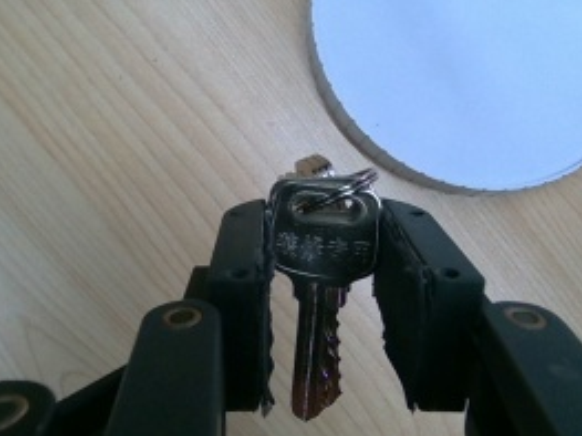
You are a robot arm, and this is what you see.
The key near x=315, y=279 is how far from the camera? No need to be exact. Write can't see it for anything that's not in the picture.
0.10 m
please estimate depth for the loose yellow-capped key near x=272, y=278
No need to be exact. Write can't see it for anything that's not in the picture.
can't see it
